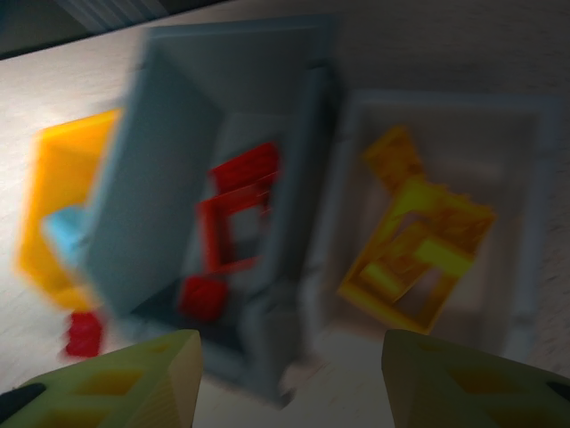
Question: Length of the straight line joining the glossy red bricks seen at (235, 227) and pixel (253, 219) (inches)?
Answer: 0.8 inches.

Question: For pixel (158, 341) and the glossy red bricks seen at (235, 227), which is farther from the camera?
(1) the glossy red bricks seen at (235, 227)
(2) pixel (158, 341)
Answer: 1

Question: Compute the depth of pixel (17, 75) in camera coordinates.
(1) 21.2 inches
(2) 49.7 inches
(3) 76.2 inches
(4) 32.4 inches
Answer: 1

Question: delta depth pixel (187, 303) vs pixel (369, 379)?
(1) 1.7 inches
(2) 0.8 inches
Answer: 1

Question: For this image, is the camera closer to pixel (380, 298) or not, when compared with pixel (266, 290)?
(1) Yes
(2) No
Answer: 2

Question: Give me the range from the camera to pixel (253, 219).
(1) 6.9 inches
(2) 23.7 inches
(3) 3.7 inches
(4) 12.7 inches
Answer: 4

